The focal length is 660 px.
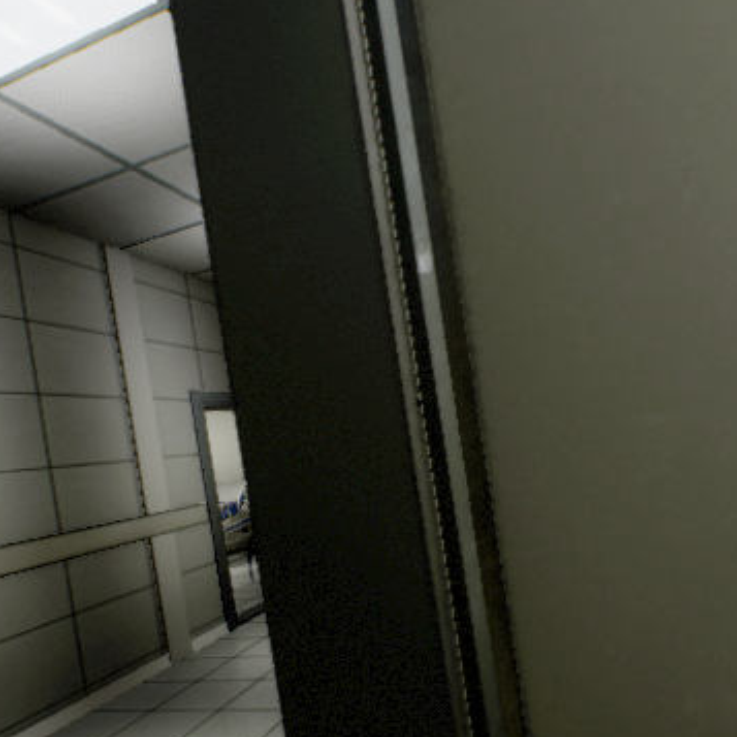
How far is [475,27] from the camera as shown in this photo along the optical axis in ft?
2.76

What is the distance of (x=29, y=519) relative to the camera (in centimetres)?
396

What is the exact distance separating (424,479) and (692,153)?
445 millimetres

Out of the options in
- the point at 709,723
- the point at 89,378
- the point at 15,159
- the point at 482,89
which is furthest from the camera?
the point at 89,378

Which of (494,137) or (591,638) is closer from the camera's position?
(591,638)

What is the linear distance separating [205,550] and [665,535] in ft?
17.6

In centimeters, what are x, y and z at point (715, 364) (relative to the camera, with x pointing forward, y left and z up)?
(72, -37, 0)

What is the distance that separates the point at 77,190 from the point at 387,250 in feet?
13.6

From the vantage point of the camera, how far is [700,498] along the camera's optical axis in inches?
28.1

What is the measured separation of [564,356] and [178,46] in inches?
22.0

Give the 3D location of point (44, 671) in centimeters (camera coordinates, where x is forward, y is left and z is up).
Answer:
(377, 199, -187)

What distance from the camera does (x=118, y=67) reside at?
321cm

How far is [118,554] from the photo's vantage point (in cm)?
460

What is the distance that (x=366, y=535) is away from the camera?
2.24 ft

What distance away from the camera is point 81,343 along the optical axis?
4773mm

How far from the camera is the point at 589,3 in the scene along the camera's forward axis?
800 mm

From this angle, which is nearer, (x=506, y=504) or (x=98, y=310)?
(x=506, y=504)

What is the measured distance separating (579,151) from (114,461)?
463cm

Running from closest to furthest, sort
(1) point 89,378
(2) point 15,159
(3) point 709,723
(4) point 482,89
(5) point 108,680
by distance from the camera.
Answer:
(3) point 709,723 → (4) point 482,89 → (2) point 15,159 → (5) point 108,680 → (1) point 89,378

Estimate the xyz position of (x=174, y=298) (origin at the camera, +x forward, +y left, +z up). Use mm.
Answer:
(6018, 1740, 583)

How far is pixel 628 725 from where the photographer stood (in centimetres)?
71

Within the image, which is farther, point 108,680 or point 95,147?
point 108,680

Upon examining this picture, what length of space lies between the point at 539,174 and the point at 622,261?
138mm
